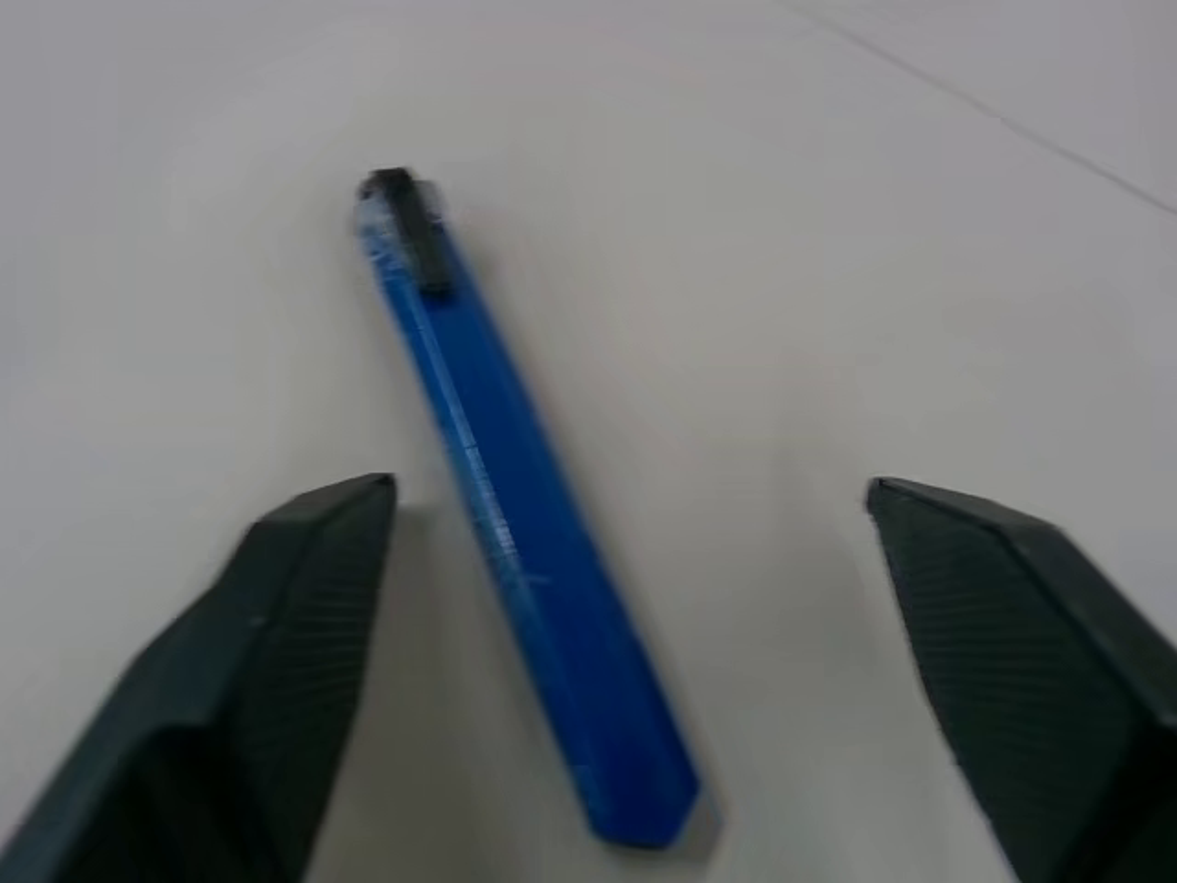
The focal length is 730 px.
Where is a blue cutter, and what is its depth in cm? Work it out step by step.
Location: (508, 499)
Edge pixels: (473, 528), (568, 490)
Apparent size = √((568 − 473)² + (528 − 490)²) = 102 px
Real size ≈ 1.4 cm
Depth = focal length × real size ÷ apparent size = 730 × 1.4 ÷ 102 = 10.0 cm
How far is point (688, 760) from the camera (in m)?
0.09
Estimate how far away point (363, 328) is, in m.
0.12
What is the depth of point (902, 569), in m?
0.09
